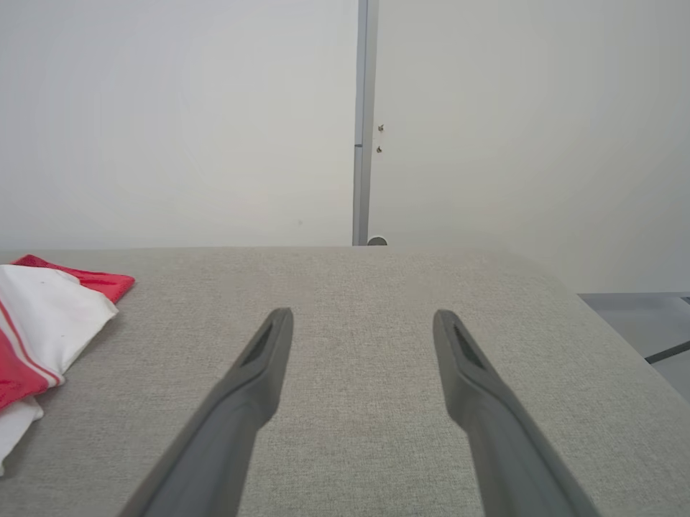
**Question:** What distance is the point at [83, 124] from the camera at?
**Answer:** 58.0 centimetres

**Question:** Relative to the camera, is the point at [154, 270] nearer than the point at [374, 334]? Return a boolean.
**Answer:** false

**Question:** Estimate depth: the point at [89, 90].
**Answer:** 55.9 centimetres

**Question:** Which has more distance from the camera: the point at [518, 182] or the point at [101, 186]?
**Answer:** the point at [518, 182]

